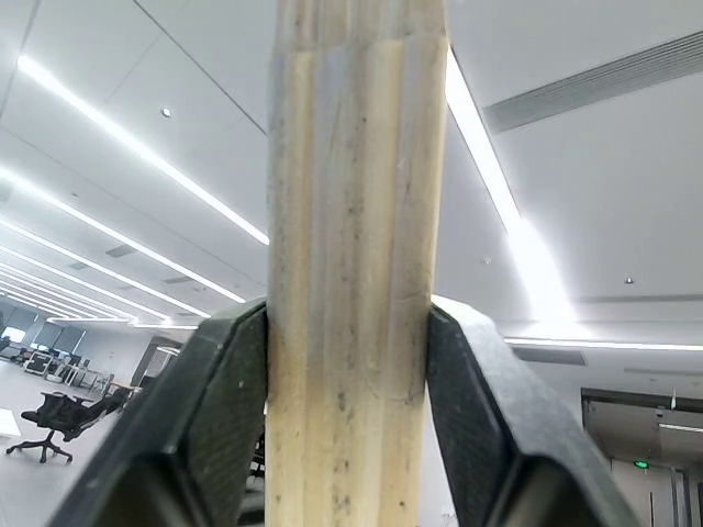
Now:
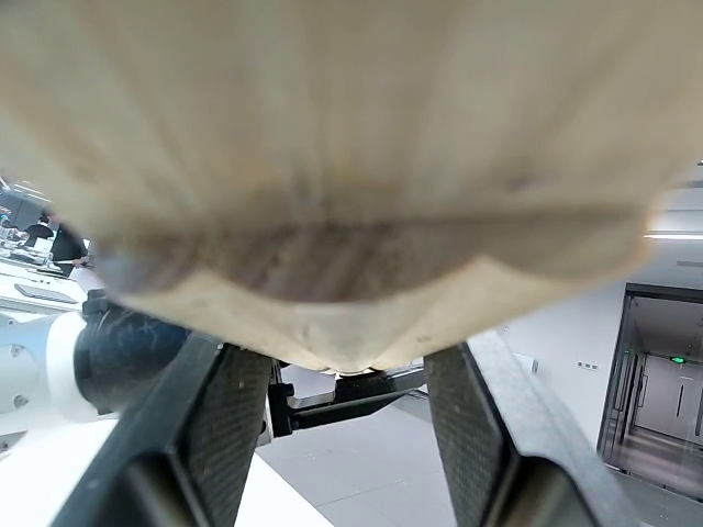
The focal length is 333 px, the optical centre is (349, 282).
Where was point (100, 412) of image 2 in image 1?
out of view
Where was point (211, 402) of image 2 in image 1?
on the gripper
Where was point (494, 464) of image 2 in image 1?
on the gripper
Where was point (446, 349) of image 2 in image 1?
on the gripper
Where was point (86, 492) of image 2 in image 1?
on the gripper
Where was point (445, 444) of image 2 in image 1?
on the gripper
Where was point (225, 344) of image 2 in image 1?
on the gripper
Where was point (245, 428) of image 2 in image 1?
on the gripper
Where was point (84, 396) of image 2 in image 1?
out of view
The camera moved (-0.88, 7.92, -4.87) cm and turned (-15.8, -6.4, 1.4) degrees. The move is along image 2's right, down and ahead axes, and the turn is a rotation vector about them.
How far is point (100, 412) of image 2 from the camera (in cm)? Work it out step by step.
Same point in image 1: out of view, so can't triangulate
Depth ≈ 20.1 cm
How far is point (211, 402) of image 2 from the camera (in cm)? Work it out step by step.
Same point in image 1: it moves with the camera, so can't triangulate
Depth ≈ 6.6 cm
